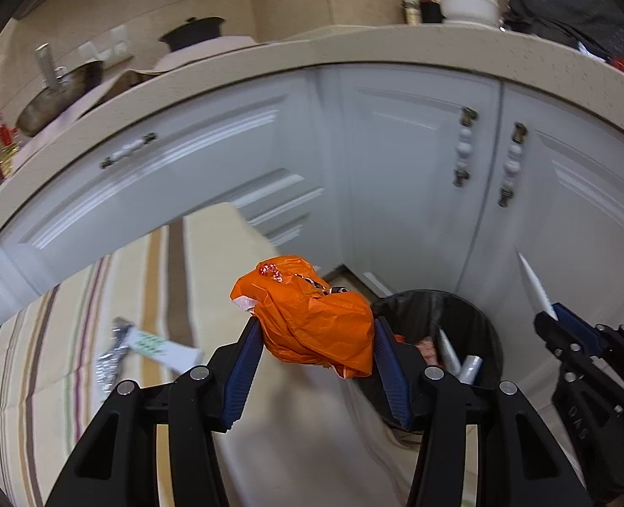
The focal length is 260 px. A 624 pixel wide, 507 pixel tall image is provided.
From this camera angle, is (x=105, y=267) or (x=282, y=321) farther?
(x=105, y=267)

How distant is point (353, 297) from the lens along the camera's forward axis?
10.8 centimetres

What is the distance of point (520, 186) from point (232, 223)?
38.1 centimetres

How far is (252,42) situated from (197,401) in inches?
28.15

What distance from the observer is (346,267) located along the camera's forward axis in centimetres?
89.0

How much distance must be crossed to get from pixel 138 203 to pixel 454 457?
554 mm

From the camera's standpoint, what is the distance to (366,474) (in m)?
0.11

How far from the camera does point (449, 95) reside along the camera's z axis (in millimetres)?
277

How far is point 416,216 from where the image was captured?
47.2cm

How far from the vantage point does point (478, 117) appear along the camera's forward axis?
257 millimetres

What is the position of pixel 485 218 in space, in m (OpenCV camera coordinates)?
(0.264, -0.055, 0.334)

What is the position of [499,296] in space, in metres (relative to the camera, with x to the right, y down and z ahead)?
(0.325, 0.072, 0.363)

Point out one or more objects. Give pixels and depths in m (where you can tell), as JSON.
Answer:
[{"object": "beige countertop", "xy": [402, 41]}, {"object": "crumpled orange plastic bag", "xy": [309, 316], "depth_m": 0.101}, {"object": "striped cream cloth", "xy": [64, 345]}, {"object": "white sachet", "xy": [536, 288], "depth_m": 0.134}, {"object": "black trash bin", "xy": [479, 320], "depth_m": 0.397}]

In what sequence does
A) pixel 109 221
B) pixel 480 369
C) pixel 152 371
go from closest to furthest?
pixel 152 371 → pixel 480 369 → pixel 109 221

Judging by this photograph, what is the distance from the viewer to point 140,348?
181 millimetres

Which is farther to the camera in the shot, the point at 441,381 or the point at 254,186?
the point at 254,186

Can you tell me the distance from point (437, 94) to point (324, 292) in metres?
0.35

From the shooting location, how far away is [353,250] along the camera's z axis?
779 mm
